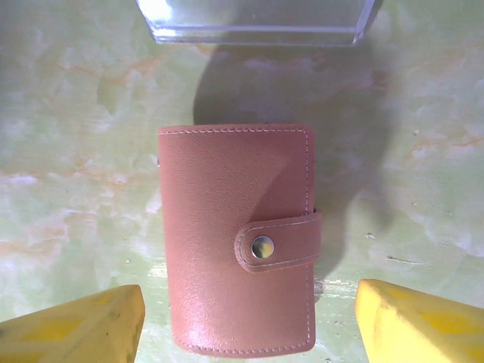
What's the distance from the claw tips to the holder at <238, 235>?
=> About 1.4 inches.
